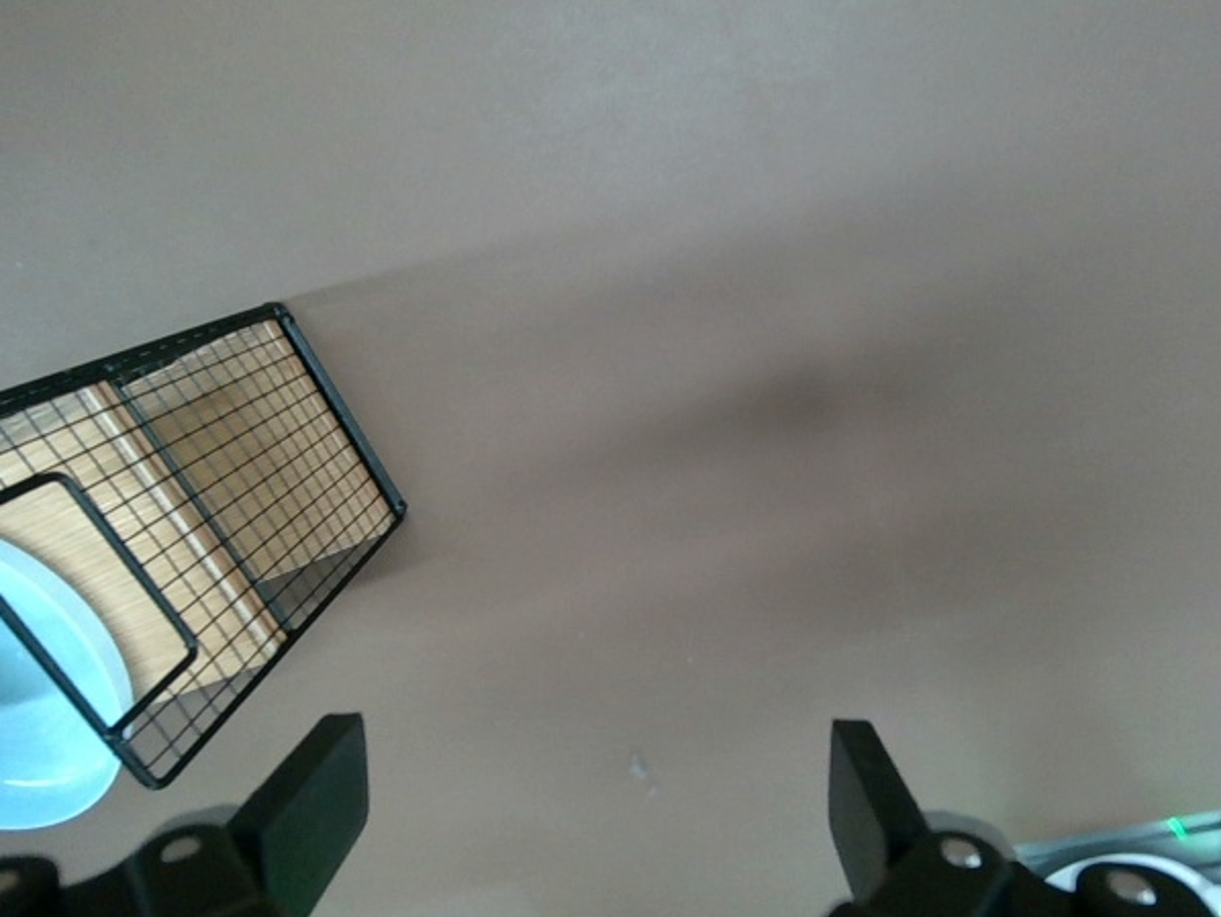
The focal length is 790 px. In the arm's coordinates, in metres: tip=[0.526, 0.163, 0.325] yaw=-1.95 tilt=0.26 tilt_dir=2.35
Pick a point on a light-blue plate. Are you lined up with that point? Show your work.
Light-blue plate: pixel (56, 766)
Where the gripper would land: (692, 361)
Error right in the image ≈ -0.322 m
Error up in the image ≈ -0.180 m
Image right, in the arm's axes = (cos(yaw), sin(yaw)) = (cos(-1.95), sin(-1.95)) = (-0.370, -0.929)
Image up, in the arm's axes = (-sin(yaw), cos(yaw)) = (0.929, -0.370)
Move = error right × image right + error up × image up = -0.322 × (-0.370, -0.929) + (-0.180) × (0.929, -0.370) = (-0.048, 0.366) m
Goal = tip + move = (0.526, 0.163) + (-0.048, 0.366) = (0.478, 0.529) m
Distance to move = √((-0.048)² + 0.366²) = 0.369 m
Lined up (within 0.02 m)? 0.369 ≥ 0.02, so no
